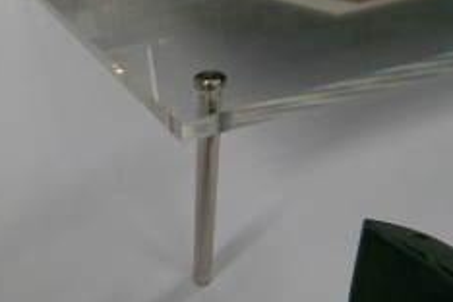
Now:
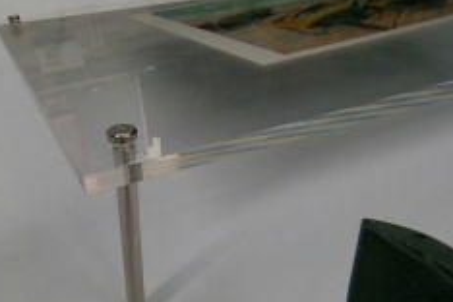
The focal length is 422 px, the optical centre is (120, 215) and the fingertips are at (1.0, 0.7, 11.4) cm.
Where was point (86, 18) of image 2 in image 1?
out of view
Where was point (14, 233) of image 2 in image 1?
[67, 194]
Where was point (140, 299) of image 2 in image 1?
[208, 258]
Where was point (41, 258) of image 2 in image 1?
[97, 219]
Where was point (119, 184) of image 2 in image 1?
[207, 134]
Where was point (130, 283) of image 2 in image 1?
[199, 242]
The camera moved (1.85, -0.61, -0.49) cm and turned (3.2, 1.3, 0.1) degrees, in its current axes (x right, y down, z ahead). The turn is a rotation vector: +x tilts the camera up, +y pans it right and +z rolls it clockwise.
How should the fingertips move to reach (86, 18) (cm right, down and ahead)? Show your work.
Match in image 1: out of view, so can't triangulate
Depth by eye: about 28.4 cm
Right of the camera = (x - centre x) * depth / focal length = (86 - 120) * 28.4 / 422 = -2.3 cm
Down from the camera = (y - centre y) * depth / focal length = (18 - 215) * 28.4 / 422 = -13.3 cm
Offset = (right, down, depth) - fingertips = (-2.3, -13.3, 28.4) - (1.0, 0.7, 11.4) = (-3.3, -14.0, 17.0) cm
Between the fingers? no
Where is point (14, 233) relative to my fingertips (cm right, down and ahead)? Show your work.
Match in image 1: (67, 194)
Lens distortion: small
With the camera's turn undone = (67, 194) rotated by (-3.2, -1.3, -0.1) degrees = (57, 218)
Parallax in x = 57 - 14 = 43 px
Pixels from centre = 57 - 120 = -63 px
Depth = (focal length * move right - pixels from centre * move ahead) / parallax = (422 * 1.85 - (-63) * (-0.49)) / 43 = (780.7 - 30.87) / 43 = 749.83 / 43 = 17.4 cm
Right of the camera = (x - centre x) * depth / focal length = (14 - 120) * 17.4 / 422 = -4.4 cm
Down from the camera = (y - centre y) * depth / focal length = (233 - 215) * 17.4 / 422 = 0.7 cm
Offset = (right, down, depth) - fingertips = (-4.4, 0.7, 17.4) - (1.0, 0.7, 11.4) = (-5.4, 0.0, 6.0) cm
Between the fingers? no
